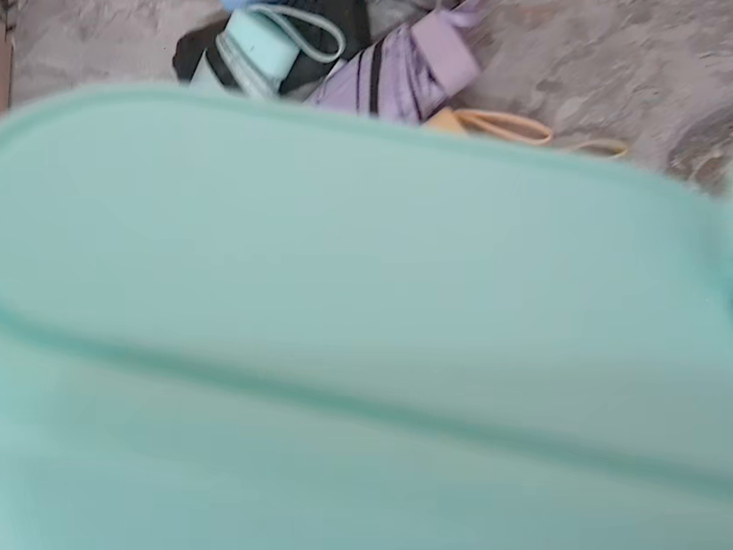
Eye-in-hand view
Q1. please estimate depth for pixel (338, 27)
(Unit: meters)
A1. 0.401 meters, roughly.

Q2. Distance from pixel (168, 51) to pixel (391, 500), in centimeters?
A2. The distance is about 53.8 centimeters.

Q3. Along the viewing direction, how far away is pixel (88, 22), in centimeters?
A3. 58.5 centimeters, roughly.

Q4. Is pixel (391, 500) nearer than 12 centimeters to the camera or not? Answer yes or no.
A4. Yes.

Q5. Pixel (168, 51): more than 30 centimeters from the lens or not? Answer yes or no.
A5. Yes.

